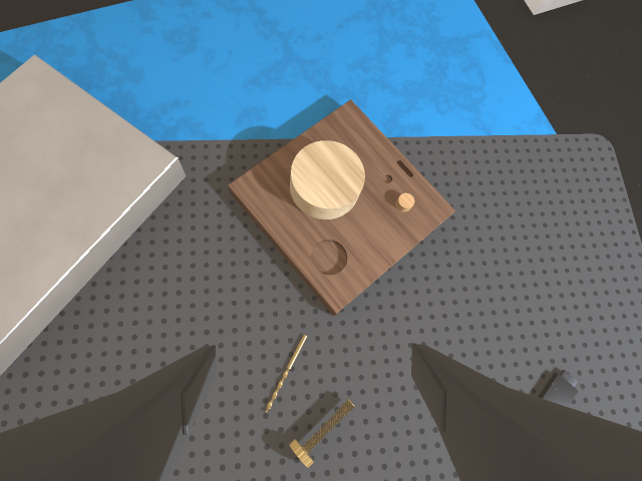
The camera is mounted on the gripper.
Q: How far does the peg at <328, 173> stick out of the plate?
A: 2 centimeters.
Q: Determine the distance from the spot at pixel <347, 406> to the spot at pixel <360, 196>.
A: 16 centimeters.
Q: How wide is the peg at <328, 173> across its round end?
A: 5 centimeters.
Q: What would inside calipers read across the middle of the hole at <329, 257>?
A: 3 centimeters.
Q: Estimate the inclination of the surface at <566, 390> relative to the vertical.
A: 89°.
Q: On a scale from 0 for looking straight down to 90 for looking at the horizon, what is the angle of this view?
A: 18°.
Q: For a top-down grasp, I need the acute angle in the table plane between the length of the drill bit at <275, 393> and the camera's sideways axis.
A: 63°.
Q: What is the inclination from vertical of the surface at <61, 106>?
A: 90°.
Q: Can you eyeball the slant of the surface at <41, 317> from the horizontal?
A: 90°.
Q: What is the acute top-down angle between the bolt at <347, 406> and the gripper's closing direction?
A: 42°.
